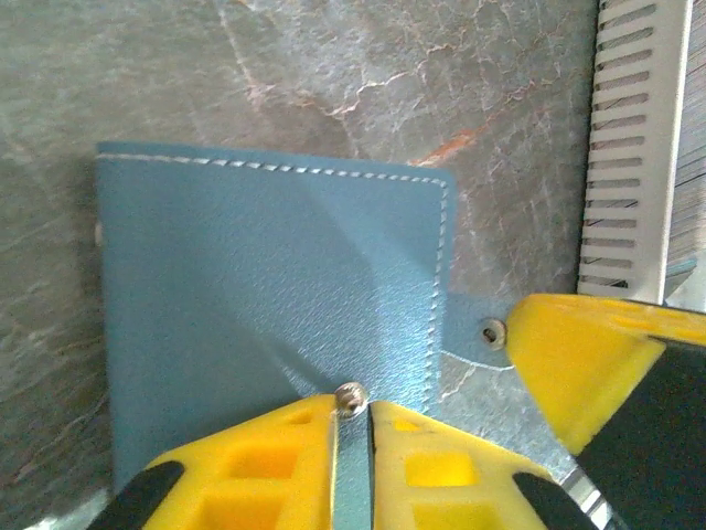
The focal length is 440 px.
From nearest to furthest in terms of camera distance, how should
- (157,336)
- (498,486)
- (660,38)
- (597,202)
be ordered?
(498,486) → (157,336) → (660,38) → (597,202)

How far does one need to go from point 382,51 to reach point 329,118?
30 mm

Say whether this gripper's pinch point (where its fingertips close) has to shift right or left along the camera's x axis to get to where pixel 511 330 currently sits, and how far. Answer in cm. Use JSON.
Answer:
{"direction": "right", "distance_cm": 4.7}

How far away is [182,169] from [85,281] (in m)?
0.030

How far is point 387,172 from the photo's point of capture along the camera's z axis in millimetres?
109

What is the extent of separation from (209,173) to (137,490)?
58 millimetres

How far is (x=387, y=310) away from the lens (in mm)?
112

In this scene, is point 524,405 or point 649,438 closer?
point 649,438

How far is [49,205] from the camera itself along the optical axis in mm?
82

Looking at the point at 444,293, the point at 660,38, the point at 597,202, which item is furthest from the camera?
the point at 597,202

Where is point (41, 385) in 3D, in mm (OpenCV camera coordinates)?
(-59, 23, 83)

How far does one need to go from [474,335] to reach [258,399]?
0.232ft

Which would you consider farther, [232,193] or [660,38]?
[660,38]

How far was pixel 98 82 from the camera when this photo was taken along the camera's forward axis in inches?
3.34

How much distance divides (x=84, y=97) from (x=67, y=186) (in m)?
0.017

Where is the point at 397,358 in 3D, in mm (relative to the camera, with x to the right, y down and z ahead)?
(13, 24, 114)

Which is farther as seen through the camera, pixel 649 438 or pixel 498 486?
pixel 649 438

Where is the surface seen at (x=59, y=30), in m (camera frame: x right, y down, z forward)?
(-0.054, -0.044, 0.080)

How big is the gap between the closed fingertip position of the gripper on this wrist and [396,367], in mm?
25

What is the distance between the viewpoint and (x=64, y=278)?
0.084 m

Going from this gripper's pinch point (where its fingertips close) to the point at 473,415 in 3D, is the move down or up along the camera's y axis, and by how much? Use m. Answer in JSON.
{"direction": "down", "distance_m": 0.028}

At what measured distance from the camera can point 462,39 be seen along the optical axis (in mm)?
153

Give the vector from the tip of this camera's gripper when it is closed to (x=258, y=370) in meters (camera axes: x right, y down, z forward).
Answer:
(-0.021, -0.011, 0.004)

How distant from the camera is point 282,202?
9.7cm

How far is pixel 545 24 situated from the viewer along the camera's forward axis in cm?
18.8

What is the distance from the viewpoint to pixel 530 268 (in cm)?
19.9
